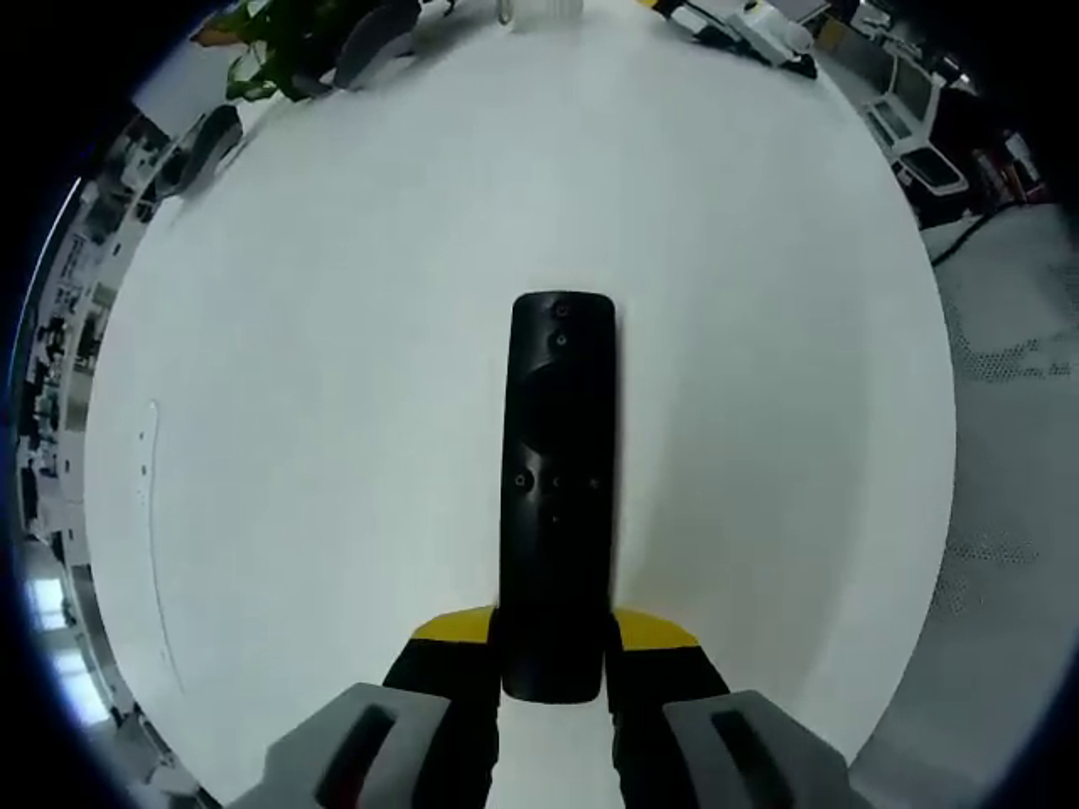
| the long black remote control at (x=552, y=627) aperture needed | 3.5 centimetres. |
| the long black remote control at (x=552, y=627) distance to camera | 10.1 centimetres. |
